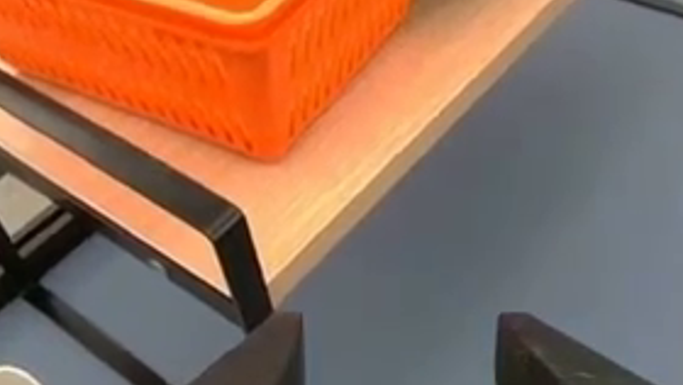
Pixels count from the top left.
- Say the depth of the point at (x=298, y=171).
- 24.3 cm
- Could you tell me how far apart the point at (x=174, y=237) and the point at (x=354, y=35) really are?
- 8.5 cm
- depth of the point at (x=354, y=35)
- 25.2 cm
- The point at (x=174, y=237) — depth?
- 23.1 cm
